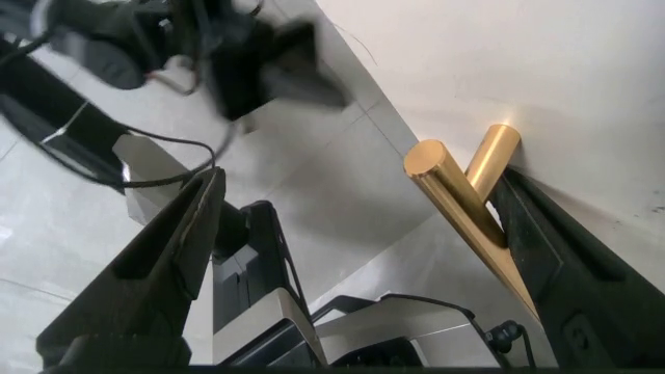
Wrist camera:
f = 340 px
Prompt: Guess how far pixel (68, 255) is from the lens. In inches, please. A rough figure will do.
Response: 25 inches

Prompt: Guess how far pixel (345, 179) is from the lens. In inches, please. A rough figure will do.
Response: 30 inches

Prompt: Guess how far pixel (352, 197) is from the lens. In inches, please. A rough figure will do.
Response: 32 inches

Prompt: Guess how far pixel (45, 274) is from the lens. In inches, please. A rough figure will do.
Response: 25 inches

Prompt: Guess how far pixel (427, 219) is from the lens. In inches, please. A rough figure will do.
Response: 36 inches

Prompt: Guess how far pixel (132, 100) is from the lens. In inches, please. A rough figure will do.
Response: 23 inches

